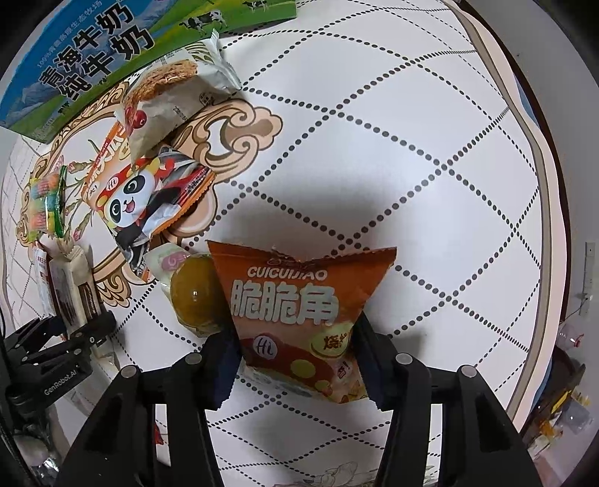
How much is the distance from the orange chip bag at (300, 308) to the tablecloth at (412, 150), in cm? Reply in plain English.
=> About 9cm.
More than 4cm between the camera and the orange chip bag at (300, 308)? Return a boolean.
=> true
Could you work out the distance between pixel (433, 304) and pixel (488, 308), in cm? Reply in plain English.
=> Somewhere around 4cm.
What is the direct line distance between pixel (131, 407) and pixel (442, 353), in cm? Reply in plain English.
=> I'd say 15cm.
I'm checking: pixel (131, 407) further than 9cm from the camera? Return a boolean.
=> false
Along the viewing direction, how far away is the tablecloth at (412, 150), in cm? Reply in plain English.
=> It's roughly 10cm from the lens.
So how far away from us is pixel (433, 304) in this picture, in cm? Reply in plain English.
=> I'd say 10cm.
